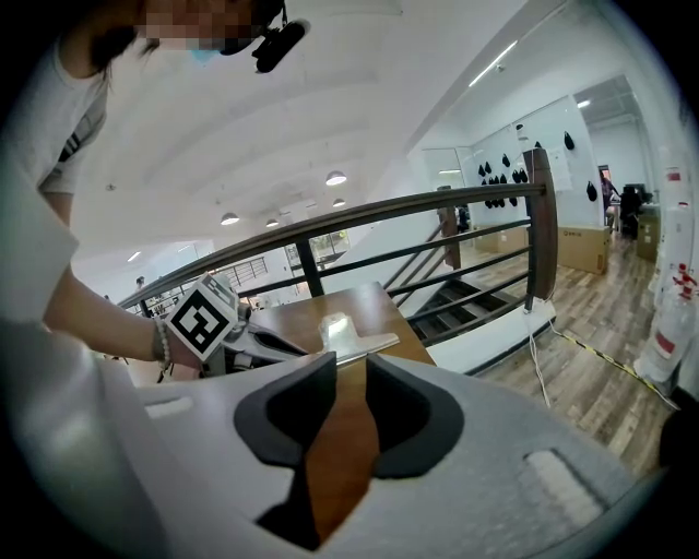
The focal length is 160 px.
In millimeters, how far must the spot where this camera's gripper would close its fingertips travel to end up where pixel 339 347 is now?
164

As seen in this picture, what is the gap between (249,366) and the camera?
16.9cm

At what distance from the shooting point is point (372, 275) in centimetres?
219.3

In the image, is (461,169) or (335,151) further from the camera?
(335,151)

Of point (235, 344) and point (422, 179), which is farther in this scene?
point (422, 179)

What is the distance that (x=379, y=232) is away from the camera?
2145 mm

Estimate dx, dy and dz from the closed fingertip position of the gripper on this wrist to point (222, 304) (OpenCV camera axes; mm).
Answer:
(-139, -19, 52)

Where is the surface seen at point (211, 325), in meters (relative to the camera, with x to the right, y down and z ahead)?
(-0.151, 0.057, 0.144)

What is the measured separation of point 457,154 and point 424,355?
4355mm

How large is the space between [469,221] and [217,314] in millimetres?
4490

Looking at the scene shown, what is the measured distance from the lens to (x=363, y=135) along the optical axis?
3446 millimetres

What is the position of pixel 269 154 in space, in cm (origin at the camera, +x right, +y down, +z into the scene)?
(-196.5, -289.1, 323.7)

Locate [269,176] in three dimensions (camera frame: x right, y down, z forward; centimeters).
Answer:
(-229.6, -276.0, 399.0)

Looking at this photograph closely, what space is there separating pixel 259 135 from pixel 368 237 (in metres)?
3.233

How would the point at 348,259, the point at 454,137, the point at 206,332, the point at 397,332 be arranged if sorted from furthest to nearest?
1. the point at 454,137
2. the point at 348,259
3. the point at 397,332
4. the point at 206,332

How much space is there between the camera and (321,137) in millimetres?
3197

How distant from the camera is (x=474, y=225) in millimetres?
3035

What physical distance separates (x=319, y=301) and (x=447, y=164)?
4.066 metres

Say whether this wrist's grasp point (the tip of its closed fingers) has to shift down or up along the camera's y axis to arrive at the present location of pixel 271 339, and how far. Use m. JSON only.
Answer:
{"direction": "down", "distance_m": 0.048}

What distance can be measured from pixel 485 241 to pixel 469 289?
1848 millimetres

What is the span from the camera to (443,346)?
3.368ft

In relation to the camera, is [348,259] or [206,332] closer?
[206,332]

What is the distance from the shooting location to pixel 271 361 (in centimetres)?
18.7

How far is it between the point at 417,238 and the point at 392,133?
2.084 m

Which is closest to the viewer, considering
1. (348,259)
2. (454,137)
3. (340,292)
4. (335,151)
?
(340,292)

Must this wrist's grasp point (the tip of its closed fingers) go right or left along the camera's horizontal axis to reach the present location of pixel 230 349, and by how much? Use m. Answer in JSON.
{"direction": "left", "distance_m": 0.132}

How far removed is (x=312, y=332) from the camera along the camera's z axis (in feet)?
1.188
